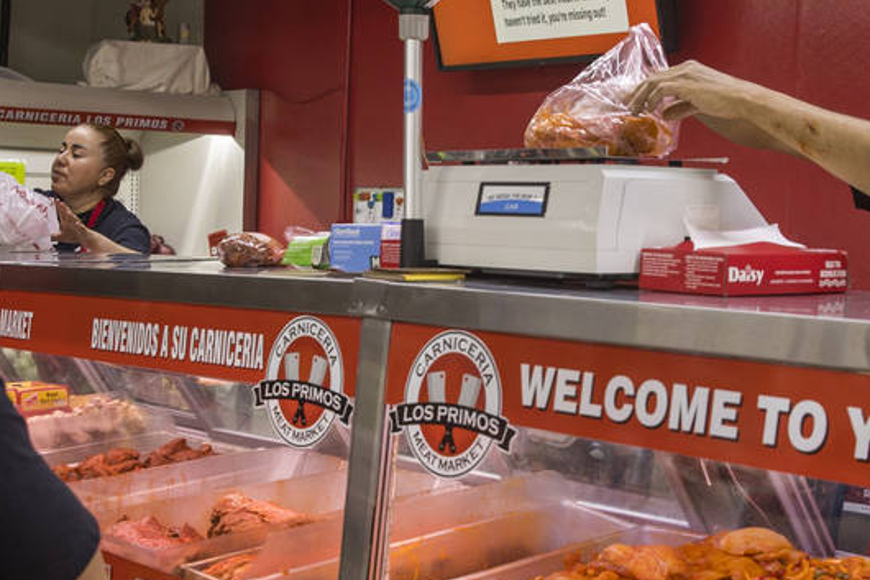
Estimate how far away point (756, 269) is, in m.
1.892
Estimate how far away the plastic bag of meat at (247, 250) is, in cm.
265.4
